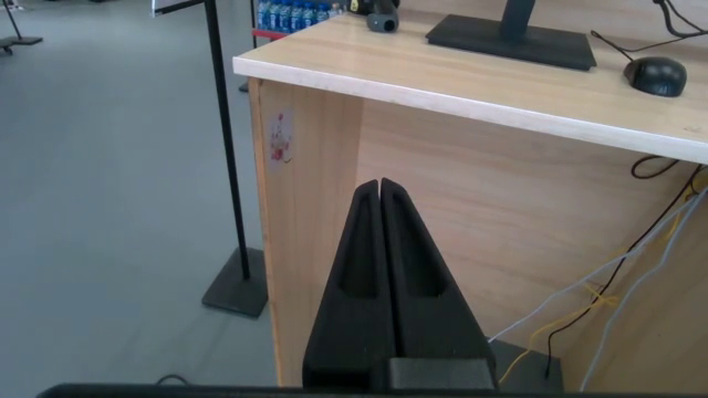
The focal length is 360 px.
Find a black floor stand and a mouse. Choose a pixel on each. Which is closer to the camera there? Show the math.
Black floor stand: pixel (237, 293), depth ≈ 125.0 cm
Mouse: pixel (655, 73), depth ≈ 39.5 cm
Compare the depths: 39.5 < 125.0
Answer: mouse
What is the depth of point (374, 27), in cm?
52.3
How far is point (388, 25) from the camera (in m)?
0.53
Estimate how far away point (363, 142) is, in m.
0.90
